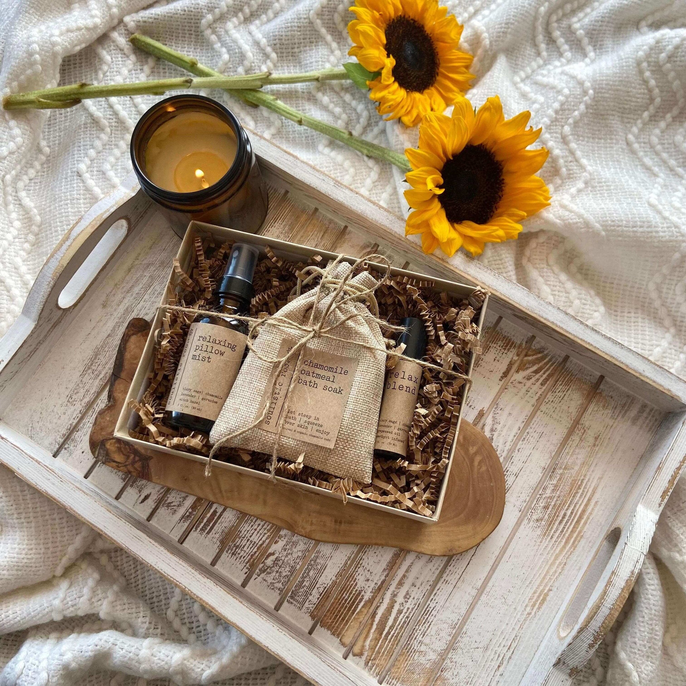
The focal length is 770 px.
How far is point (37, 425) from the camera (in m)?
0.530
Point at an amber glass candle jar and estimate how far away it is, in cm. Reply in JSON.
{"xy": [198, 164], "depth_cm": 52.5}
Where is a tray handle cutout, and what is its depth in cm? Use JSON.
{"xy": [589, 582], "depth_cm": 50.7}
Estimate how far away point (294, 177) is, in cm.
54.6
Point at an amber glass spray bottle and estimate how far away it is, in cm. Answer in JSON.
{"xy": [214, 350], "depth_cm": 47.3}
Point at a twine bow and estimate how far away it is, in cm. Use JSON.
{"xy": [313, 332], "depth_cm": 46.5}
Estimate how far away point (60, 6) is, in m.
0.599
